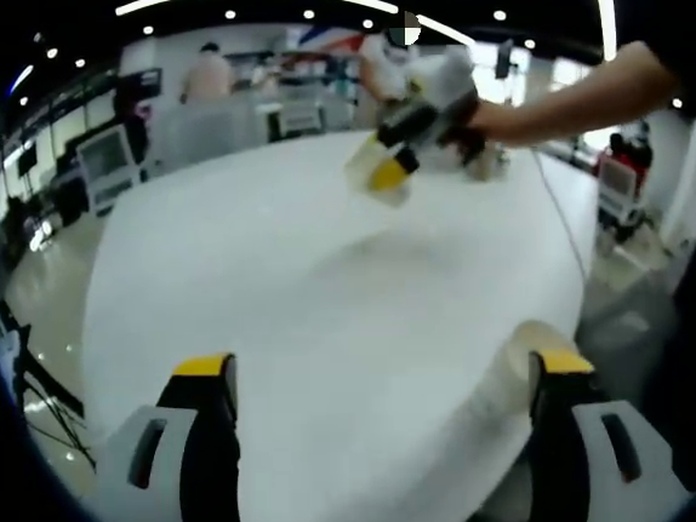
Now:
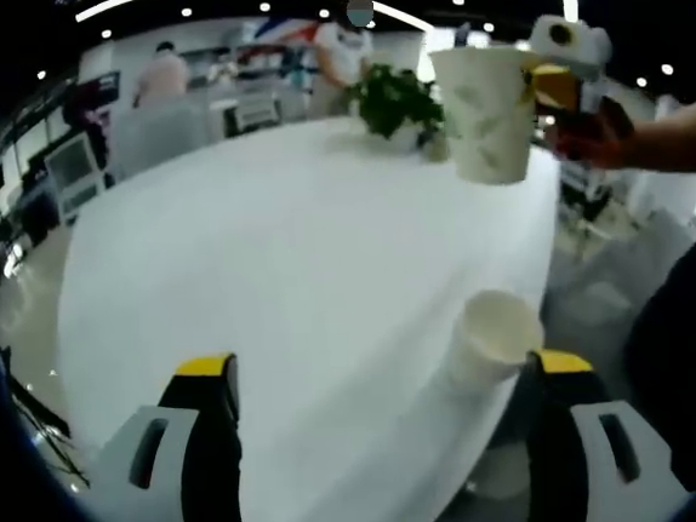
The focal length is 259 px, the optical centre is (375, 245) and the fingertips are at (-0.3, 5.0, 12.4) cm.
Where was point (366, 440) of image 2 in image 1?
[387, 452]
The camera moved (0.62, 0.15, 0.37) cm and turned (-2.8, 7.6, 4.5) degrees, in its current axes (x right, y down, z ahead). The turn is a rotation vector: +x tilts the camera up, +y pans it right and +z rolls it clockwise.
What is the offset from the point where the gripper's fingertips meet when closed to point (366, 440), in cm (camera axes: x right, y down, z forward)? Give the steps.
Same point in image 1: (387, 452)
Lens distortion: too large to triangulate
Depth by eye ≈ 19.1 cm
Right of the camera ≈ -0.8 cm
Down from the camera ≈ 18.1 cm
Offset = (right, down, depth) - fingertips = (-0.8, 18.1, 19.1) - (-0.3, 5.0, 12.4) = (-0.5, 13.1, 6.7) cm
Between the fingers? no
